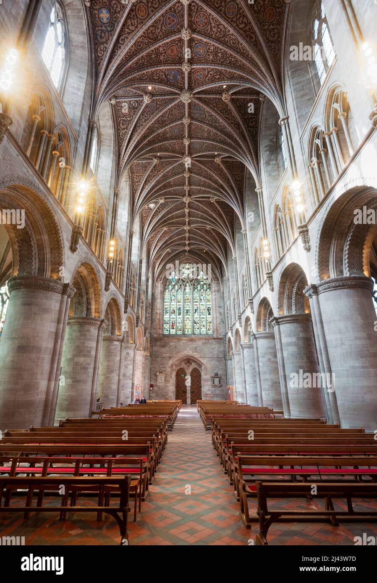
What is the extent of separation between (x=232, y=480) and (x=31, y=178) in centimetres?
870

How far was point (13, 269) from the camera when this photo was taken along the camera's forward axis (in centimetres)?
941

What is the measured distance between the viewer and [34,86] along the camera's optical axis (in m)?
8.46

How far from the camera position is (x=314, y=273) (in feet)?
33.2

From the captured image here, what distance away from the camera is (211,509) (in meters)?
4.21

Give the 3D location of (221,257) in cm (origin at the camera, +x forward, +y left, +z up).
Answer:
(3191, -359, 363)

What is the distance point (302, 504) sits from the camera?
14.3 feet

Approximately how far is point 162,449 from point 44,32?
12420mm

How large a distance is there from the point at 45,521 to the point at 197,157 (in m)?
22.0

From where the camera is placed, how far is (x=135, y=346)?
897 inches

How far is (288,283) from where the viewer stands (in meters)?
14.1

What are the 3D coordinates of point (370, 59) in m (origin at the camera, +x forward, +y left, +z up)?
(7.03, -4.30, 5.50)

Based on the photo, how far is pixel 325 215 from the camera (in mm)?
9281

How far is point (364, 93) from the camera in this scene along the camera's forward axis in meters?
7.14

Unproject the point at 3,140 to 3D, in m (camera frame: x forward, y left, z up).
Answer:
(6.71, 4.17, 3.41)

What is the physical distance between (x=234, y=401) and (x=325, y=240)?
15.4m

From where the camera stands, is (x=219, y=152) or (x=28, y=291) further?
(x=219, y=152)

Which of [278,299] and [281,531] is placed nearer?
[281,531]

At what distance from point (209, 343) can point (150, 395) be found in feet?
28.8

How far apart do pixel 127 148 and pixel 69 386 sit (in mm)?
13548
